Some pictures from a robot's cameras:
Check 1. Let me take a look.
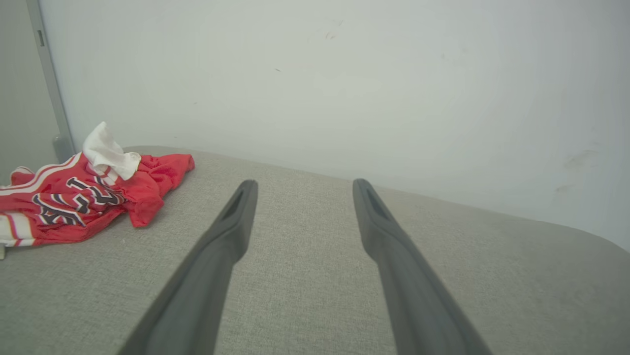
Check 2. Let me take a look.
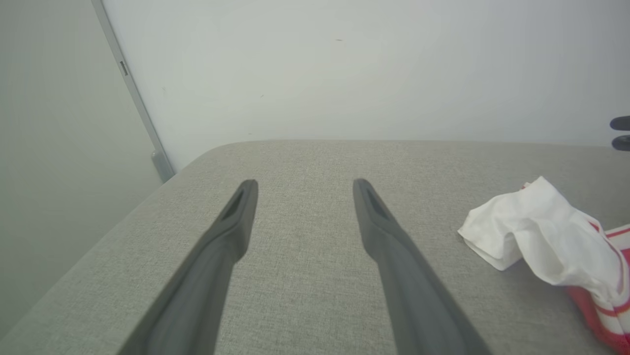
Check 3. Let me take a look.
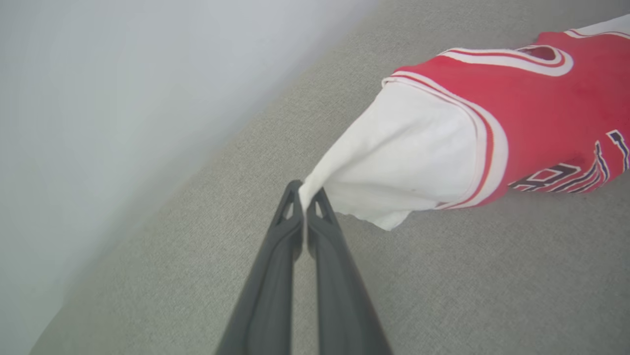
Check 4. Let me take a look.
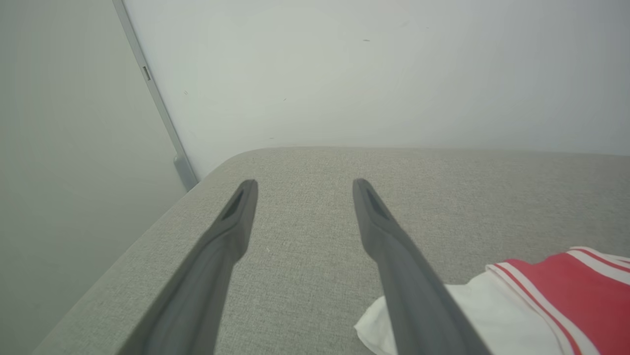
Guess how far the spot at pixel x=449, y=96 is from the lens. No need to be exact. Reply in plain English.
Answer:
It's roughly 52 centimeters from the lens.
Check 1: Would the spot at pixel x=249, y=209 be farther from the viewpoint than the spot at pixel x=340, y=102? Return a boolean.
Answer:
false
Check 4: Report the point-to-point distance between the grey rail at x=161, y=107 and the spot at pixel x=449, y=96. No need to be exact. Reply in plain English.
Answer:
approx 79 centimeters
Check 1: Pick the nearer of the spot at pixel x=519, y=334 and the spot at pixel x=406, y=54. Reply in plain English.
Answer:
I'd say the spot at pixel x=519, y=334.
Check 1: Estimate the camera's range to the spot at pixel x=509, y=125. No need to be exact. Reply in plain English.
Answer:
That's 60 centimeters.
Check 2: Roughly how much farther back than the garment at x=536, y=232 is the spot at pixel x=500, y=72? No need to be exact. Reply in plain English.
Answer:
Roughly 34 centimeters.
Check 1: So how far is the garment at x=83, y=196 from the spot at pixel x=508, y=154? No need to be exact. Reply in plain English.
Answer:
Just about 87 centimeters.
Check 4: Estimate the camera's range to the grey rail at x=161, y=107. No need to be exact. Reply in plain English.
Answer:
About 73 centimeters.
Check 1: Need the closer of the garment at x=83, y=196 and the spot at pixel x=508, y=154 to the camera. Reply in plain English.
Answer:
The garment at x=83, y=196 is closest.
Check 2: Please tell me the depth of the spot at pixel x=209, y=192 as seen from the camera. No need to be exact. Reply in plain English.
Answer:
Maybe 35 centimeters.
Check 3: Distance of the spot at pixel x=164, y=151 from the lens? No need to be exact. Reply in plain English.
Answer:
It's 46 centimeters away.
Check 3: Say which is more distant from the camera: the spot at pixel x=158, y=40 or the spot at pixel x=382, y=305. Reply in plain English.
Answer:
The spot at pixel x=158, y=40 is further.
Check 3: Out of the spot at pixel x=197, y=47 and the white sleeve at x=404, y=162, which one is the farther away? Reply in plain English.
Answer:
The spot at pixel x=197, y=47 is farther.
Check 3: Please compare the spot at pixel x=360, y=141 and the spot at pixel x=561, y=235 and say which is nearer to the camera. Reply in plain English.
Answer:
It's the spot at pixel x=360, y=141.
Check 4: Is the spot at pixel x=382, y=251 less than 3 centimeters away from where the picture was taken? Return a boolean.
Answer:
false
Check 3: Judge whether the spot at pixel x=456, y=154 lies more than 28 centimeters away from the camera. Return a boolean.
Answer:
false
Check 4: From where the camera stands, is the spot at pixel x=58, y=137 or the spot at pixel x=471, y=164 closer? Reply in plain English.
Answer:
the spot at pixel x=471, y=164
